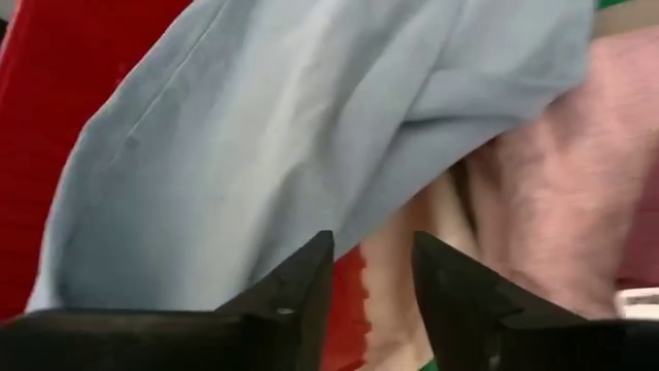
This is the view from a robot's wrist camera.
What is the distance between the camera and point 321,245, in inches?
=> Depth: 4 inches.
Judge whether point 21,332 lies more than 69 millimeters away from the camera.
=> no
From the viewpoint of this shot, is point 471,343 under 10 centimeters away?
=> yes
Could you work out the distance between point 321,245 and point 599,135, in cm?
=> Close to 22 centimeters.
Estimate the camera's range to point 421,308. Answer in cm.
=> That's 9 centimeters.
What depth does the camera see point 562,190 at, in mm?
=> Somewhere near 213 millimeters.
